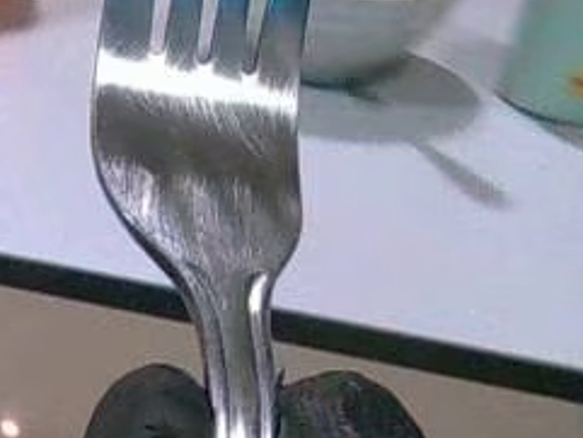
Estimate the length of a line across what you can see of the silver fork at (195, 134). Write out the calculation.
Real span ≈ 2.5 cm
Edges: (92, 124), (297, 145)
Span in the image = √((297 − 92)² + (145 − 124)²) = 206 px
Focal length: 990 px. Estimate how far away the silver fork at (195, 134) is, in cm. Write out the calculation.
Distance = focal length × real span / span in the image = 990 × 2.5 / 206 = 12.0 cm
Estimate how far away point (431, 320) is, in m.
0.361
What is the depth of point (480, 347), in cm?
34.8
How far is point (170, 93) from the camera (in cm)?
11.4
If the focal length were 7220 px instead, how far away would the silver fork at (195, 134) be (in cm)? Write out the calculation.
Distance = focal length × real span / span in the image = 7220 × 2.5 / 206 = 87.6 cm
